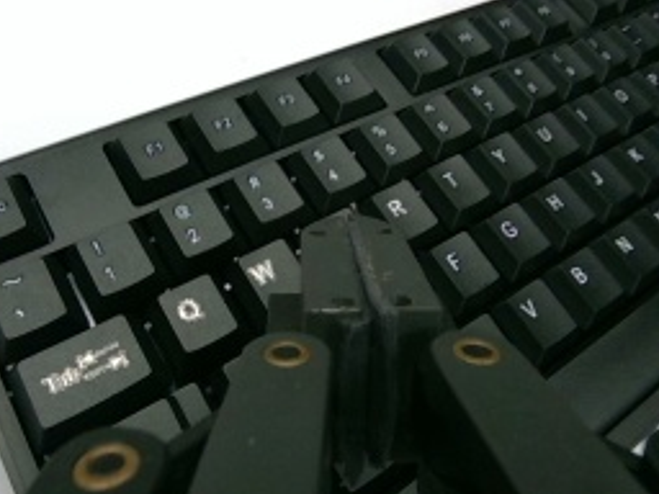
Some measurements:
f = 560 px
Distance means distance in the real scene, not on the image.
Straight-line distance, point x=343, y=88 to point x=127, y=274: 77 mm.
The camera depth at point x=343, y=88 is 152 mm.
Relative to the camera, point x=248, y=322 sits at a depth of 122 mm.
From the lens, point x=456, y=99 is about 165 mm away.
Point x=444, y=472 has a depth from the camera of 69 mm.
Point x=158, y=111 has a depth from the camera of 138 mm.
The estimated depth of point x=418, y=292 from the camera is 81 mm.
Measured point to point, point x=444, y=472 and point x=456, y=99 are 122 mm apart.
